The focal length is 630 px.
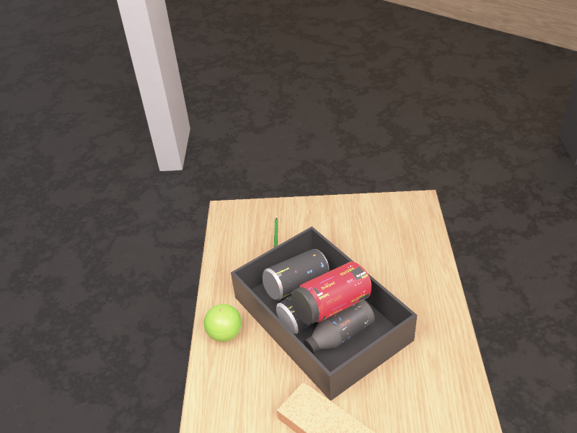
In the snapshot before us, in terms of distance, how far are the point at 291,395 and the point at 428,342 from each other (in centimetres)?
27.8

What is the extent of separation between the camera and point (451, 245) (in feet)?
7.531

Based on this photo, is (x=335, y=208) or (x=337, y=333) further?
(x=335, y=208)

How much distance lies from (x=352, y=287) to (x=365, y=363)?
13.2cm

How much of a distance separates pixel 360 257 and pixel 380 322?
7.01 inches

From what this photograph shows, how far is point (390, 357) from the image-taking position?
3.753 feet

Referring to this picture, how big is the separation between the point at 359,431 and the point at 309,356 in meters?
0.146

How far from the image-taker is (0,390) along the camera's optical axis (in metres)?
1.953

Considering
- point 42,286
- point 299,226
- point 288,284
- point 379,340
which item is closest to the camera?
point 379,340

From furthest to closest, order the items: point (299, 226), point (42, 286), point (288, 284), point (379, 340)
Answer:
point (42, 286) > point (299, 226) > point (288, 284) > point (379, 340)

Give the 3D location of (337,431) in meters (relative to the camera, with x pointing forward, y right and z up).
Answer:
(1.013, 0.079, -0.343)

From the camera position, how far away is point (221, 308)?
116.9 centimetres

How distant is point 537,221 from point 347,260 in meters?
1.389

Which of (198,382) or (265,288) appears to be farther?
(265,288)

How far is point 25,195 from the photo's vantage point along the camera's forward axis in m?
2.660

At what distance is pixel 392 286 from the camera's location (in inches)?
49.96

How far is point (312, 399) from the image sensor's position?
105.8 cm

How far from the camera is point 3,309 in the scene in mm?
2196

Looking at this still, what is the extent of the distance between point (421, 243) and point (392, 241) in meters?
0.061

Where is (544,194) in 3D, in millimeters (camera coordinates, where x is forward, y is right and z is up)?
(2466, 996, 86)

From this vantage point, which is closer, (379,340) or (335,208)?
(379,340)

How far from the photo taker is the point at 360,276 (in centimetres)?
113.2

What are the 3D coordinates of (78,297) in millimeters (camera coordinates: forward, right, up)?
(2217, -736, -284)
